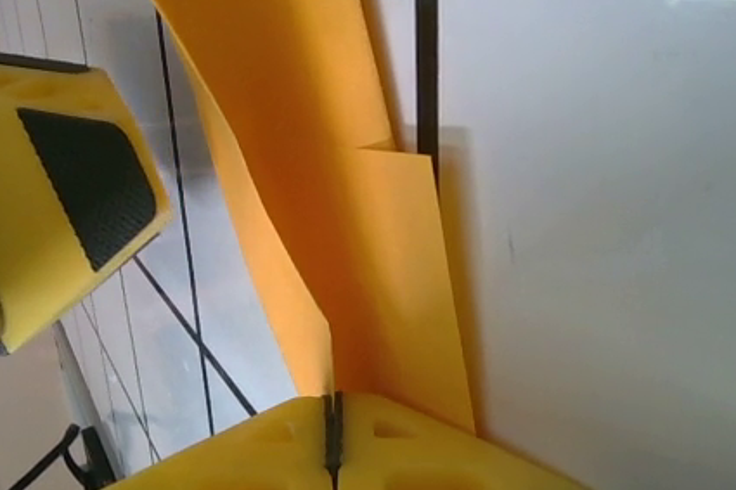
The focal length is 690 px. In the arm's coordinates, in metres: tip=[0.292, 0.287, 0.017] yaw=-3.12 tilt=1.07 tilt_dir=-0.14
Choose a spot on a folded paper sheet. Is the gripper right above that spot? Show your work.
Folded paper sheet: pixel (271, 54)
Going straight down, the gripper lands at: (393, 412)
Error right in the image: about -0.014 m
Error up in the image: about 0.049 m
Image right, in the arm's axes = (cos(yaw), sin(yaw)) = (cos(-3.12), sin(-3.12)) = (-1.000, -0.022)
Image up, in the arm's axes = (-sin(yaw), cos(yaw)) = (0.022, -1.000)
Move = error right * image right + error up * image up = -0.014 * (-1.000, -0.022) + 0.049 * (0.022, -1.000) = (0.015, -0.049) m
Goal = tip + move = (0.292, 0.287) + (0.015, -0.049) = (0.307, 0.238) m
Length of the move = sqrt(0.015^2 + (-0.049)^2) = 0.051 m
Lined up (within 0.02 m)? 0.051 >= 0.02, so no
